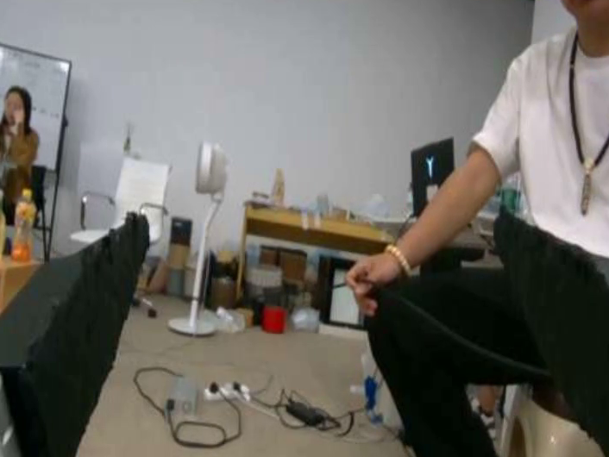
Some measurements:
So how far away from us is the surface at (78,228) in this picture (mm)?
It's about 4190 mm away.

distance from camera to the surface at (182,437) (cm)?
It's about 148 cm away.

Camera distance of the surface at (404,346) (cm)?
It's about 83 cm away.

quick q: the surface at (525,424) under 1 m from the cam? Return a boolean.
True

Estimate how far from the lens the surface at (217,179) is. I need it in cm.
It's 282 cm away.

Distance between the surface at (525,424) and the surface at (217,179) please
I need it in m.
Best guess: 2.31 m.

